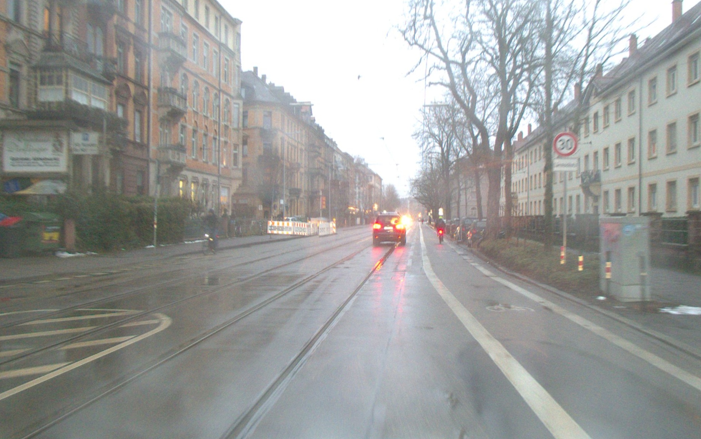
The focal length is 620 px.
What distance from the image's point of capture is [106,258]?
21.8 m

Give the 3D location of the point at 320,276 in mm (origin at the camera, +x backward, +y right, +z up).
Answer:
(-50658, -2491, -4443)

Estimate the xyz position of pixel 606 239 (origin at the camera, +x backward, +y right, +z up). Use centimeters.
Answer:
(-1276, 529, -40)

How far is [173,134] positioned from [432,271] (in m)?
33.0

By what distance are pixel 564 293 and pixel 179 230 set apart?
75.7ft

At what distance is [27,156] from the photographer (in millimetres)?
22755

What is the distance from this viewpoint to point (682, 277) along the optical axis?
15.6 metres

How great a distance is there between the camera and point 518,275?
16.6 m

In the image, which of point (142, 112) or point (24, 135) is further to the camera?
point (142, 112)

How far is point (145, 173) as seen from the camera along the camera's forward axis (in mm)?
41899

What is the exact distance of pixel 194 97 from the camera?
50250 mm

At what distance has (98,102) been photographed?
31.9 meters

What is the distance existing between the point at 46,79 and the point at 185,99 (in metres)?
16.1

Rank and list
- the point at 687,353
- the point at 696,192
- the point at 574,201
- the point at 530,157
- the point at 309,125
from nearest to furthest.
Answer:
1. the point at 687,353
2. the point at 530,157
3. the point at 696,192
4. the point at 309,125
5. the point at 574,201

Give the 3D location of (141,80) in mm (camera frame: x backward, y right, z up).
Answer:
(-41249, -14007, 8873)

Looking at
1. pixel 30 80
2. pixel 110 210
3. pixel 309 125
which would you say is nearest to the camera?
pixel 110 210

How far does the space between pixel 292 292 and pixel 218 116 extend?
57.4ft

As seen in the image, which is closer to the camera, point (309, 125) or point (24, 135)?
point (24, 135)

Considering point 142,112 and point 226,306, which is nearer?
point 226,306

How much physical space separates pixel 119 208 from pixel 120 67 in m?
17.2

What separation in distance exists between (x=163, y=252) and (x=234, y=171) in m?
36.3

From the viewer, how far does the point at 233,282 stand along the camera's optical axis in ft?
199

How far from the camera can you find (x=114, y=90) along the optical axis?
1465 inches
